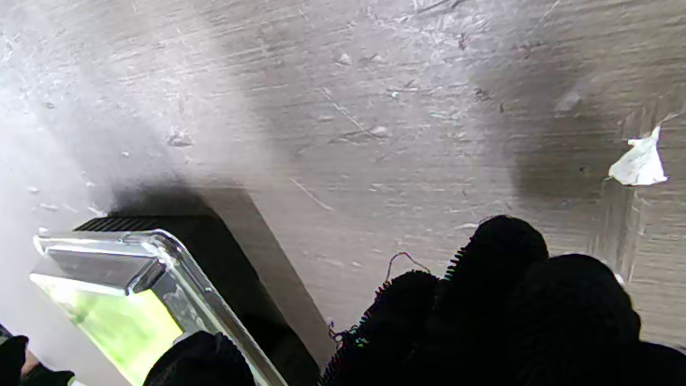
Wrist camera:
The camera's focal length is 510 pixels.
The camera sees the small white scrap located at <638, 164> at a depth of 129 millimeters.
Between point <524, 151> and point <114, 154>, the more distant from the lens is point <114, 154>.
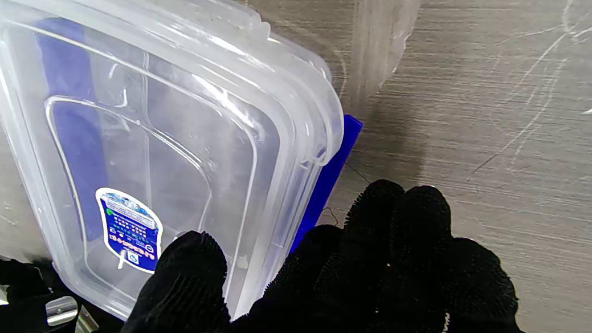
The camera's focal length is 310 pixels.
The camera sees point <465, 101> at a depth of 143 millimeters.
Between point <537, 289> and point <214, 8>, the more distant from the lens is point <537, 289>.
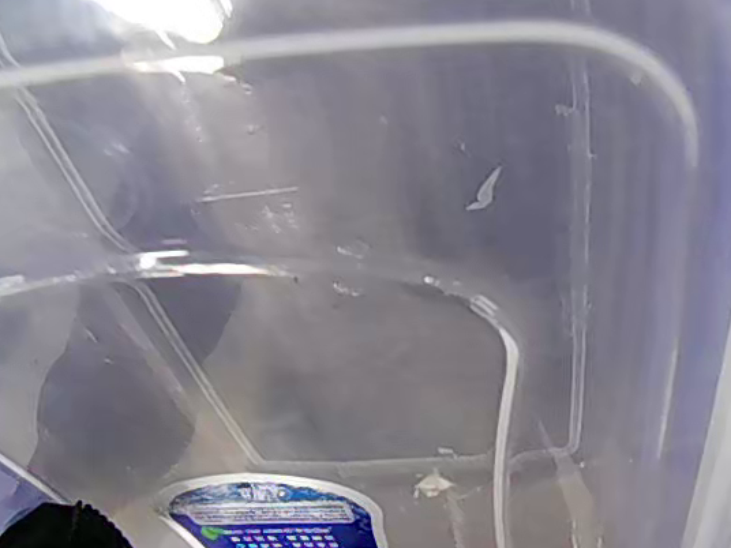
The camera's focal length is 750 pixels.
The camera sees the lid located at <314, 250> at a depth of 129 millimeters.
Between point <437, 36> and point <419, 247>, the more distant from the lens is point <419, 247>.
